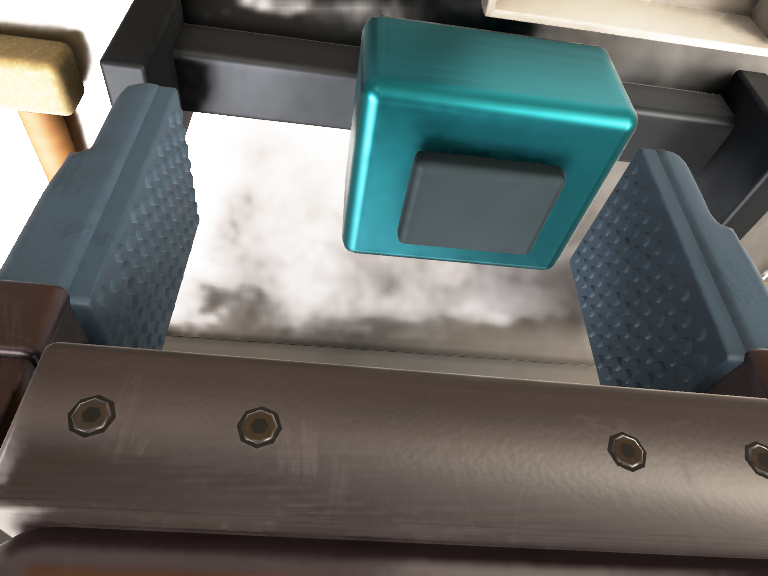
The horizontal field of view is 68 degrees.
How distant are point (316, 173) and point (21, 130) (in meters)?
0.138

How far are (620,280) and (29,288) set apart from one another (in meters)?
0.109

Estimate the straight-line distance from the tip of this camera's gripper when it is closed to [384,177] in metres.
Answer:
0.070

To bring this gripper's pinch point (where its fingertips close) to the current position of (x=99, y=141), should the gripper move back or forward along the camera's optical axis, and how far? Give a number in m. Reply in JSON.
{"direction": "back", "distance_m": 0.033}

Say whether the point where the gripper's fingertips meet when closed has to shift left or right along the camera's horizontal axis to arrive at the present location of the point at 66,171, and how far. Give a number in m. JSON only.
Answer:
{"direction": "left", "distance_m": 0.055}

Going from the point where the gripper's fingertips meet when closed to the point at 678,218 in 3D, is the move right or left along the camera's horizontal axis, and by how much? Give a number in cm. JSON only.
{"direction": "right", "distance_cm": 5.1}

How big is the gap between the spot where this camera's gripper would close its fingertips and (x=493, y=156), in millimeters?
72

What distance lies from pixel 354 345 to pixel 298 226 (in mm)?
128

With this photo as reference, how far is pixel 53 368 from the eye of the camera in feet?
0.207

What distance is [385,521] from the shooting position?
58mm

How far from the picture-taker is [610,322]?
0.409ft

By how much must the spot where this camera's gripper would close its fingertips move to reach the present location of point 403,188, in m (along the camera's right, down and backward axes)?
(0.003, -0.012, -0.072)

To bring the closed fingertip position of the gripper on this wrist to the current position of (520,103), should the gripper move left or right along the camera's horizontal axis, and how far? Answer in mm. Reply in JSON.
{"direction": "right", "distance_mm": 38}

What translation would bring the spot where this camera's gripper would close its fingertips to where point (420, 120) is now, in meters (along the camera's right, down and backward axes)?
(0.007, -0.030, -0.049)

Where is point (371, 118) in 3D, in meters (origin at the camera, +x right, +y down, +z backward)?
(-0.004, -0.054, -0.179)

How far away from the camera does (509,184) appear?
0.188m

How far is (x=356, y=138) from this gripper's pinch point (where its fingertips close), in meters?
0.066

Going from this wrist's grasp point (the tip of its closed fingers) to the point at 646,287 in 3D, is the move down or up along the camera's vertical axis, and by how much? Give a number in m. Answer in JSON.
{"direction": "down", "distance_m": 0.023}

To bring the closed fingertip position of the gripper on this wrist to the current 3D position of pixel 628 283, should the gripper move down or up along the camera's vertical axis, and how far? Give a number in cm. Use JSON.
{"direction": "down", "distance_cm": 2.2}

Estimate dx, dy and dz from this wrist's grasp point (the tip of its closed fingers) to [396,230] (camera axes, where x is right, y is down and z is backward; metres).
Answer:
(0.000, 0.001, -0.089)
